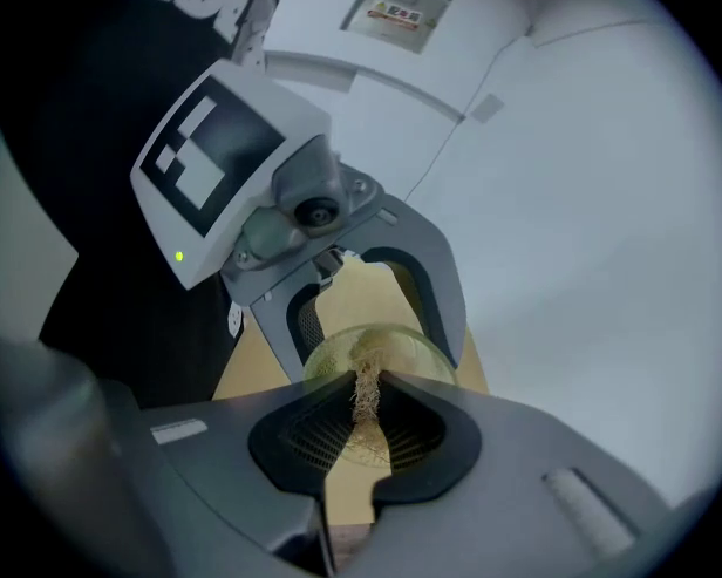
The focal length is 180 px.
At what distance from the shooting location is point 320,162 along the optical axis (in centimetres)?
6.4

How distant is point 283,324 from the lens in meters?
0.11

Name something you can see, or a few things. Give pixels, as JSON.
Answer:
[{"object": "cup", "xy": [383, 346]}]

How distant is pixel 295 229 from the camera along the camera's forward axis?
0.09 m

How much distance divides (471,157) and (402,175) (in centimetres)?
43.2

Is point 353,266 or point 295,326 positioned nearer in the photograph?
point 295,326

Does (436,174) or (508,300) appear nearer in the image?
(508,300)

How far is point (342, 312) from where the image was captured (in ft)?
1.31

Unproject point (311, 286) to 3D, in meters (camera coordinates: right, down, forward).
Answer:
(-0.031, -0.001, 0.108)

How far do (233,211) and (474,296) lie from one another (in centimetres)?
67.6

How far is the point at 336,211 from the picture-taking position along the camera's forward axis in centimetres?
8.1

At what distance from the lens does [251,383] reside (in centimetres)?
23.5

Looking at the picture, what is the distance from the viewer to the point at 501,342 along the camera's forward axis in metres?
0.41

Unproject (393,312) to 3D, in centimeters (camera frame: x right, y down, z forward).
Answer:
(8.6, 6.3, 46.3)

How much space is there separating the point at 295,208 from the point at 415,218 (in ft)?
0.22

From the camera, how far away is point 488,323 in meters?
0.47

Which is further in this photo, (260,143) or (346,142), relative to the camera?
(346,142)
